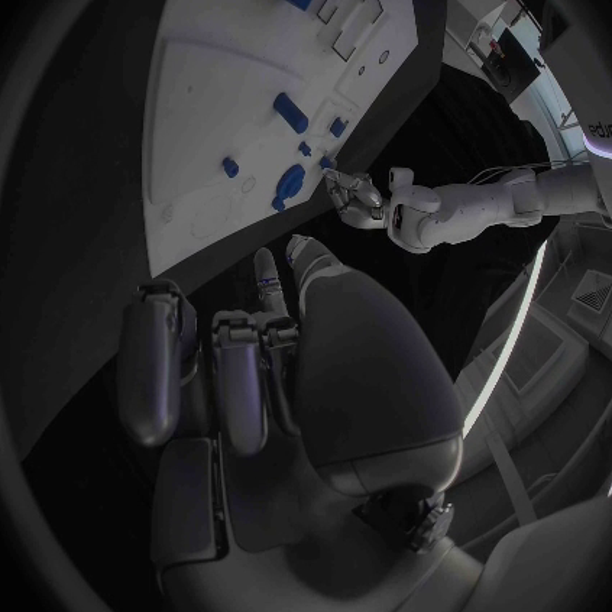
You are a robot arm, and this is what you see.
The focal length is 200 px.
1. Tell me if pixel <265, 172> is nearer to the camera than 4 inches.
No
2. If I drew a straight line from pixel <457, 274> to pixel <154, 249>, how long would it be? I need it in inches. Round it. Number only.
49
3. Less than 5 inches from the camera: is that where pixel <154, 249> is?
No
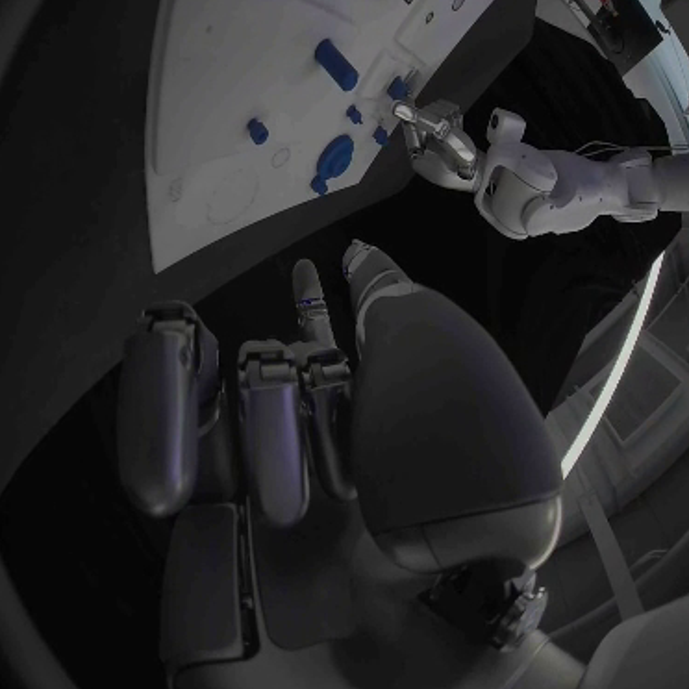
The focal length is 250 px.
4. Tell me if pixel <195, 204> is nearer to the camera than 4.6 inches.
No
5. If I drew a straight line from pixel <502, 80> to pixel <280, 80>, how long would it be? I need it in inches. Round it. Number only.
48
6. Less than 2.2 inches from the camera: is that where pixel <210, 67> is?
No
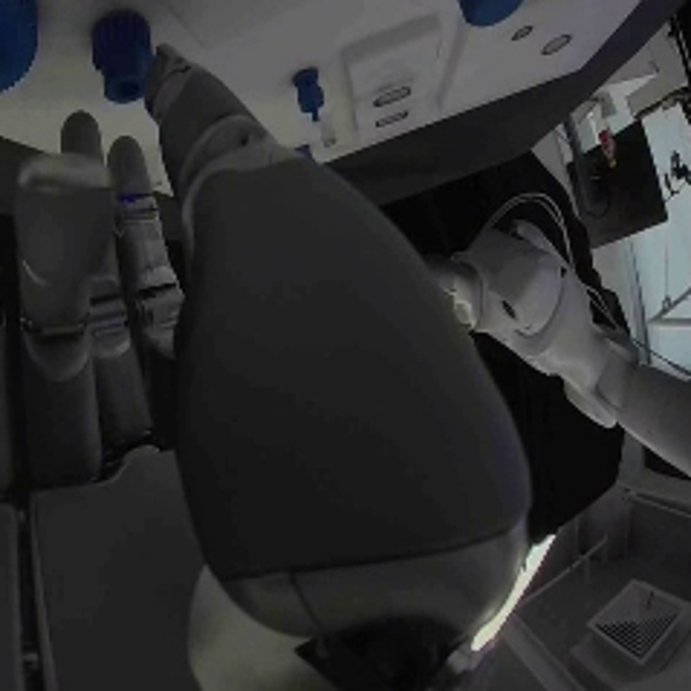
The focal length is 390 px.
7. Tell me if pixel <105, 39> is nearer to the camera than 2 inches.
No
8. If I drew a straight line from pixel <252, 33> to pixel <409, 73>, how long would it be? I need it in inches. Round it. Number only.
4
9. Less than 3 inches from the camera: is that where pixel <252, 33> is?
No
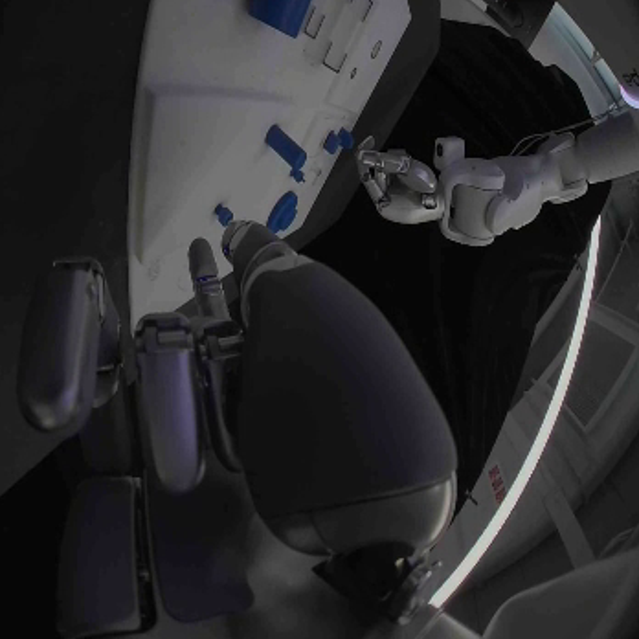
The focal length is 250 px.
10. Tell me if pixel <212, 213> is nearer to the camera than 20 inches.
Yes
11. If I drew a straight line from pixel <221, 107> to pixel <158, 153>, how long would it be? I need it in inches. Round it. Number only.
2
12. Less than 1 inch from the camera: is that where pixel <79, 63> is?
No
